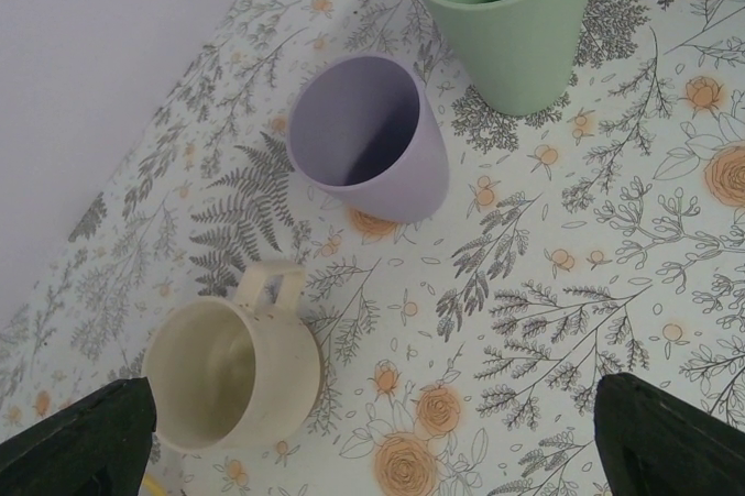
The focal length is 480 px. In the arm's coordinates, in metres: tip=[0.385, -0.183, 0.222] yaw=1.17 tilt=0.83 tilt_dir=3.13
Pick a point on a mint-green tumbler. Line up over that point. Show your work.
Mint-green tumbler: pixel (506, 11)
Spot straight below the gripper: (509, 390)
Offset right in the image ~ 0.031 m
Offset up in the image ~ 0.157 m
Image right, in the arm's axes = (cos(yaw), sin(yaw)) = (cos(1.17), sin(1.17)) = (0.390, 0.921)
Image up, in the arm's axes = (-sin(yaw), cos(yaw)) = (-0.921, 0.390)
Move = offset right * image right + offset up * image up = 0.031 * (0.390, 0.921) + 0.157 * (-0.921, 0.390) = (-0.133, 0.090) m
Target = tip + move = (0.385, -0.183) + (-0.133, 0.090) = (0.252, -0.093) m
Distance to move = sqrt((-0.133)**2 + 0.090**2) = 0.161 m
Lined up to begin with (within 0.02 m)? 0.161 >= 0.02, so no
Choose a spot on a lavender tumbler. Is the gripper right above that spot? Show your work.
Lavender tumbler: pixel (364, 149)
Spot straight below the gripper: (509, 390)
Offset right in the image ~ -0.072 m
Offset up in the image ~ 0.153 m
Image right, in the arm's axes = (cos(yaw), sin(yaw)) = (cos(1.17), sin(1.17)) = (0.390, 0.921)
Image up, in the arm's axes = (-sin(yaw), cos(yaw)) = (-0.921, 0.390)
Move = offset right * image right + offset up * image up = -0.072 * (0.390, 0.921) + 0.153 * (-0.921, 0.390) = (-0.169, -0.007) m
Target = tip + move = (0.385, -0.183) + (-0.169, -0.007) = (0.216, -0.190) m
Distance to move = sqrt((-0.169)**2 + (-0.007)**2) = 0.169 m
Lined up (within 0.02 m)? 0.169 >= 0.02, so no
